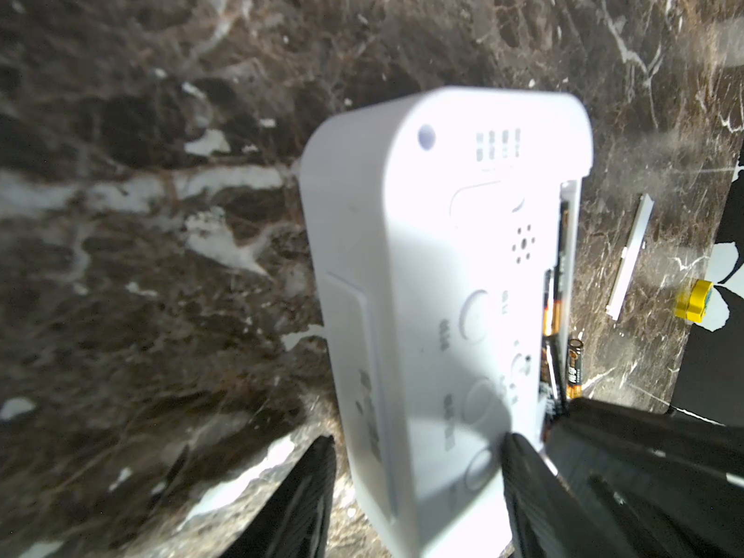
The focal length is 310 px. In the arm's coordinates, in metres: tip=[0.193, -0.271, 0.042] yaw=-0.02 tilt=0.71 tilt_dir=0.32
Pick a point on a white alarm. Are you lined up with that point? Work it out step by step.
White alarm: pixel (435, 175)
Where the gripper would land, going straight down: (412, 448)
Gap right in the picture ≈ -0.009 m, after correcting for the viewing angle (in raw pixels, the point is right of the landing spot)
Gap up in the picture ≈ 0.074 m
Picture right, in the arm's axes = (cos(yaw), sin(yaw)) = (cos(-0.02), sin(-0.02)) = (1.000, -0.020)
Picture up, in the arm's axes = (-sin(yaw), cos(yaw)) = (0.020, 1.000)
Move = gap right · picture right + gap up · picture up = -0.009 · (1.000, -0.020) + 0.074 · (0.020, 1.000) = (-0.008, 0.074) m
Goal = tip + move = (0.193, -0.271) + (-0.008, 0.074) = (0.185, -0.197) m
Distance to move = √((-0.008)² + 0.074²) = 0.074 m
Lined up (within 0.02 m)? 0.074 ≥ 0.02, so no
